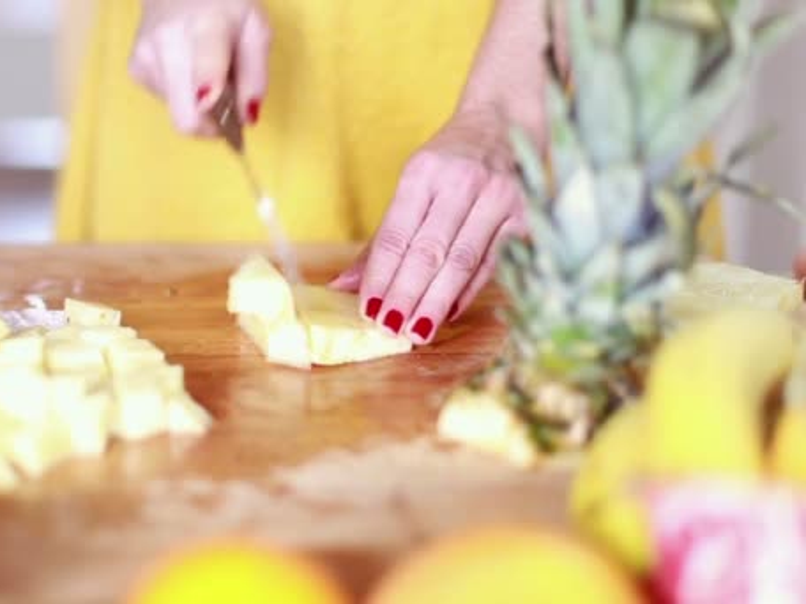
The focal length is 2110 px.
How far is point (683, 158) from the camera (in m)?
1.097
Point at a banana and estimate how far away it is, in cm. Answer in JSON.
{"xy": [714, 394], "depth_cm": 96.5}
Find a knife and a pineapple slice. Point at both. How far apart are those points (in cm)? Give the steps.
Knife: pixel (260, 196), depth ≈ 145.0 cm
Pineapple slice: pixel (308, 327), depth ≈ 132.6 cm
Offset in the image plane ≈ 9.4 cm
Depth offset = 145.0 - 132.6 = 12.4 cm
Distance = √(offset in the image plane² + depth offset²) = √(9.4² + 12.4²) = 15.6 cm
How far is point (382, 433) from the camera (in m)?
1.200
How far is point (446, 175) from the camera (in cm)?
140.8
